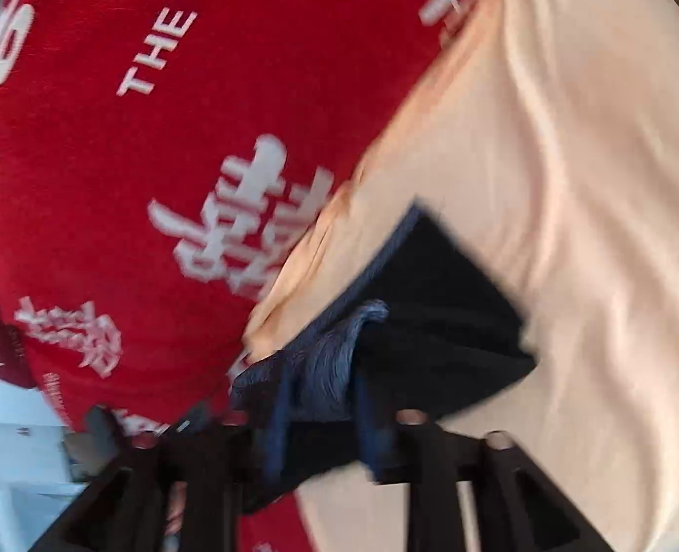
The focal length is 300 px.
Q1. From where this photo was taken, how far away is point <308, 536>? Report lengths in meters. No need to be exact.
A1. 0.27 meters.

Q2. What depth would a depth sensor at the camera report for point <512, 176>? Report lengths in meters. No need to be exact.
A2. 0.18 meters.

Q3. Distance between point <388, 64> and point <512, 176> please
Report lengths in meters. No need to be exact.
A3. 0.13 meters.

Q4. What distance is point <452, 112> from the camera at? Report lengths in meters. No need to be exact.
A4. 0.22 meters.

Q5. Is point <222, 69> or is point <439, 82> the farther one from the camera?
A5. Point <439, 82>.

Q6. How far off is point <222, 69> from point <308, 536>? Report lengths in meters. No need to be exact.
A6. 0.49 meters.

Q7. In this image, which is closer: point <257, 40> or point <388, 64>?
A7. Point <257, 40>.

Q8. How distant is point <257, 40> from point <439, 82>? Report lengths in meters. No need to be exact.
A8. 0.16 meters.

